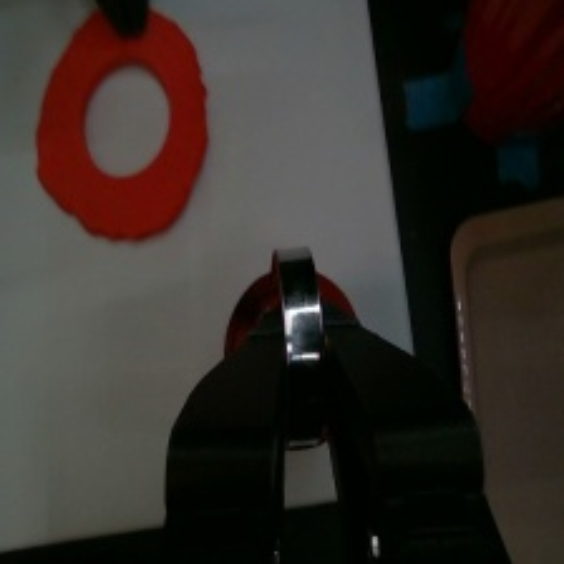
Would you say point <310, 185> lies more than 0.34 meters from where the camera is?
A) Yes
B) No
B) No
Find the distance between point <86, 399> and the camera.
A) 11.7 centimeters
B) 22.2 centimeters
B) 22.2 centimeters
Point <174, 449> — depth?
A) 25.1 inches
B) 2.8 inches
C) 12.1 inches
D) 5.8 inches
B) 2.8 inches
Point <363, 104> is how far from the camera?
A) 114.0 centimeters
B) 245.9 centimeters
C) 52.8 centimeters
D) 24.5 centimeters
D) 24.5 centimeters
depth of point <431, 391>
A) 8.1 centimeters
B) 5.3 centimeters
A) 8.1 centimeters
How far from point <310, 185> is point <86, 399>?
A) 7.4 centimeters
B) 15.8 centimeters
B) 15.8 centimeters
